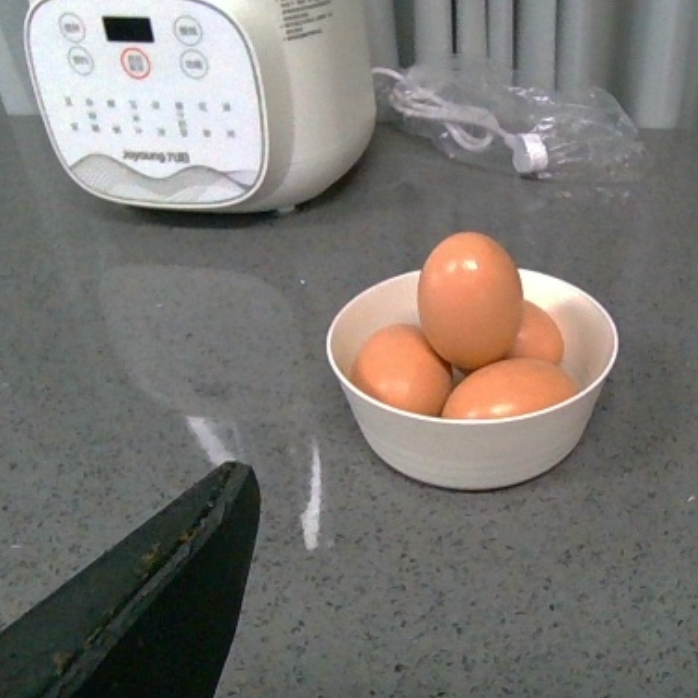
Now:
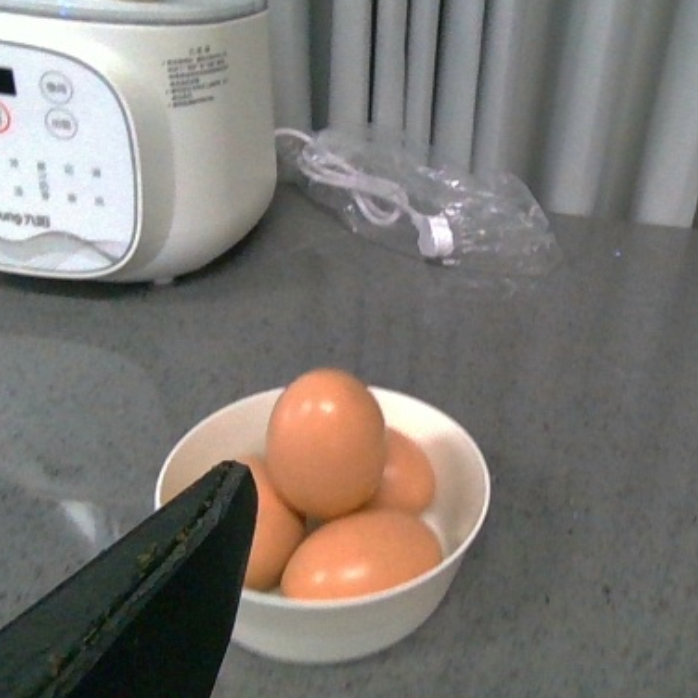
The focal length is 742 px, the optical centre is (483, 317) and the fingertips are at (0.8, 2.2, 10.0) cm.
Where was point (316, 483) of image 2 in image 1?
[465, 334]
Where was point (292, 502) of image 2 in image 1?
[442, 354]
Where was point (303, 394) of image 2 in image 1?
[447, 256]
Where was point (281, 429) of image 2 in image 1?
[430, 288]
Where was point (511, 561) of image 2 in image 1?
[637, 411]
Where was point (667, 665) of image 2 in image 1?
out of view
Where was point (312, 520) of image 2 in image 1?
[459, 371]
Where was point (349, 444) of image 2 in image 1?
[493, 297]
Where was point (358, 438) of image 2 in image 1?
[501, 292]
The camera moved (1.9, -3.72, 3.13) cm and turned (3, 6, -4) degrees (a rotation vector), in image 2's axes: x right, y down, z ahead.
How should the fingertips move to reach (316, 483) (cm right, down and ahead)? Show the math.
In image 1: (465, 334)
Lens distortion: small
Corrected for the turn = (465, 334) rotated by (-3, -6, 4) degrees = (384, 369)
Shift in y = 369 - 483 = -114 px
Pixels from centre = 369 - 317 = 52 px
Depth = (focal length * move down - pixels from centre * move ahead) / shift = (742 * (-3.72) - 52 * 3.13) / (-114) = (-2760.24 - 162.76) / (-114) = -2923 / (-114) = 25.6 cm
Right of the camera = (x - centre x) * depth / focal length = (316 - 483) * 25.6 / 742 = -5.8 cm
Down from the camera = (y - centre y) * depth / focal length = (483 - 317) * 25.6 / 742 = 5.7 cm
From the fingertips = (right, down, depth) - fingertips = (-5.8, 5.7, 25.6) - (0.8, 2.2, 10.0) = (-6.6, 3.5, 15.6) cm
Between the fingers? no
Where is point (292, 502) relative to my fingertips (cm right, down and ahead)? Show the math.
In image 1: (442, 354)
Lens distortion: small
Corrected for the turn = (442, 354) rotated by (-3, -6, 4) degrees = (359, 388)
Shift in y = 388 - 502 = -114 px
Pixels from centre = 388 - 317 = 71 px
Depth = (focal length * move down - pixels from centre * move ahead) / shift = (742 * (-3.72) - 71 * 3.13) / (-114) = (-2760.24 - 222.23) / (-114) = -2982.47 / (-114) = 26.2 cm
Right of the camera = (x - centre x) * depth / focal length = (292 - 483) * 26.2 / 742 = -6.7 cm
Down from the camera = (y - centre y) * depth / focal length = (502 - 317) * 26.2 / 742 = 6.5 cm
From the fingertips = (right, down, depth) - fingertips = (-6.7, 6.5, 26.2) - (0.8, 2.2, 10.0) = (-7.5, 4.3, 16.2) cm
Between the fingers? no
